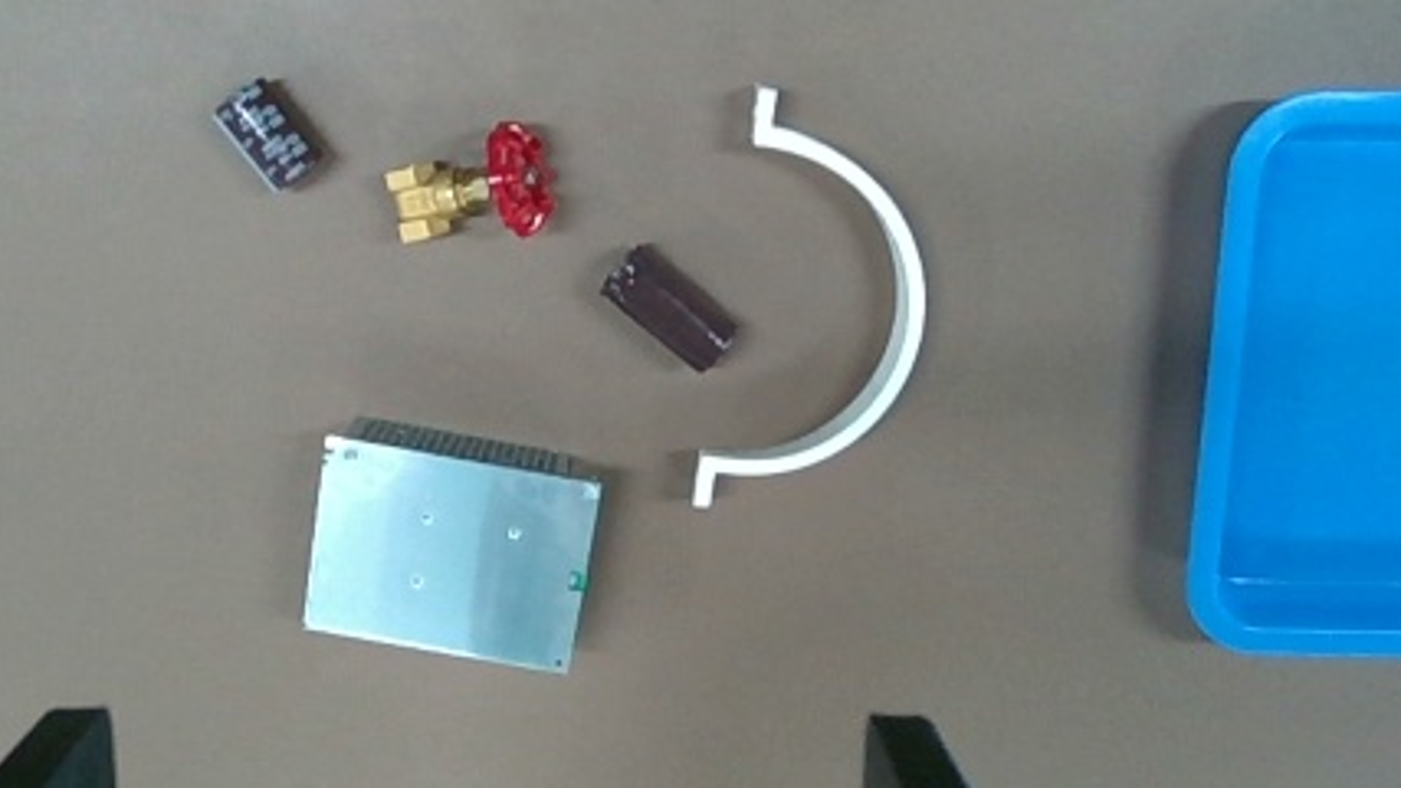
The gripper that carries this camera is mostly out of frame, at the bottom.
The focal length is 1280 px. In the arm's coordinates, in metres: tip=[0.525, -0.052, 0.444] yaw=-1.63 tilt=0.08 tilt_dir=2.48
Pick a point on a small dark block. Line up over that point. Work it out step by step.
Small dark block: at (648, 287)
Spot straight below the gripper: (591, 286)
Offset right in the image ≈ 0.027 m
Offset up in the image ≈ 0.004 m
Image right, in the arm's axes = (cos(yaw), sin(yaw)) = (cos(-1.63), sin(-1.63)) = (-0.059, -0.998)
Image up, in the arm's axes = (-sin(yaw), cos(yaw)) = (0.998, -0.059)
Move = offset right · image right + offset up · image up = 0.027 · (-0.059, -0.998) + 0.004 · (0.998, -0.059) = (0.002, -0.027) m
Target = tip + move = (0.525, -0.052) + (0.002, -0.027) = (0.527, -0.079) m
Length of the move = √(0.002² + (-0.027)²) = 0.027 m
Already lined up (within 0.02 m)? 0.027 ≥ 0.02, so no
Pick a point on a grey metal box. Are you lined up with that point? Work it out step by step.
Grey metal box: at (451, 543)
Spot straight below the gripper: (591, 286)
Offset right in the image ≈ -0.066 m
Offset up in the image ≈ -0.115 m
Image right, in the arm's axes = (cos(yaw), sin(yaw)) = (cos(-1.63), sin(-1.63)) = (-0.059, -0.998)
Image up, in the arm's axes = (-sin(yaw), cos(yaw)) = (0.998, -0.059)
Move = offset right · image right + offset up · image up = -0.066 · (-0.059, -0.998) + (-0.115) · (0.998, -0.059) = (-0.111, 0.073) m
Target = tip + move = (0.525, -0.052) + (-0.111, 0.073) = (0.414, 0.021) m
Length of the move = √((-0.111)² + 0.073²) = 0.133 m
Lined up (within 0.02 m)? 0.133 ≥ 0.02, so no
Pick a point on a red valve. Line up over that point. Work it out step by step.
Red valve: at (516, 172)
Spot straight below the gripper: (591, 286)
Offset right in the image ≈ -0.029 m
Offset up in the image ≈ 0.057 m
Image right, in the arm's axes = (cos(yaw), sin(yaw)) = (cos(-1.63), sin(-1.63)) = (-0.059, -0.998)
Image up, in the arm's axes = (-sin(yaw), cos(yaw)) = (0.998, -0.059)
Move = offset right · image right + offset up · image up = -0.029 · (-0.059, -0.998) + 0.057 · (0.998, -0.059) = (0.059, 0.026) m
Target = tip + move = (0.525, -0.052) + (0.059, 0.026) = (0.584, -0.026) m
Length of the move = √(0.059² + 0.026²) = 0.064 m
Already lined up (within 0.02 m)? 0.064 ≥ 0.02, so no
